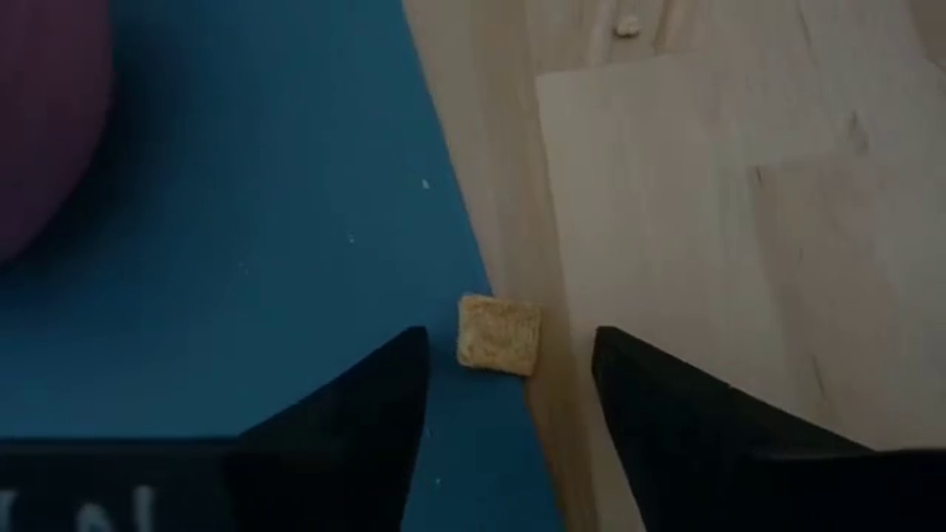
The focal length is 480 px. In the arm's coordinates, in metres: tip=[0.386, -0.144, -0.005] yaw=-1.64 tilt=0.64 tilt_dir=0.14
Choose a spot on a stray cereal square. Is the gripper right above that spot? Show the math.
Stray cereal square: at (497, 331)
Going straight down, the gripper lands at: (520, 354)
Gap right in the picture ~ -0.004 m
Gap up in the picture ~ 0.004 m
Picture right, in the arm's axes = (cos(yaw), sin(yaw)) = (cos(-1.64), sin(-1.64)) = (-0.069, -0.998)
Picture up, in the arm's axes = (-sin(yaw), cos(yaw)) = (0.998, -0.069)
Move = gap right * picture right + gap up * picture up = -0.004 * (-0.069, -0.998) + 0.004 * (0.998, -0.069) = (0.004, 0.004) m
Target = tip + move = (0.386, -0.144) + (0.004, 0.004) = (0.390, -0.140) m
Length of the move = sqrt(0.004**2 + 0.004**2) = 0.006 m
Lined up (within 0.02 m)? 0.006 < 0.02, so yes
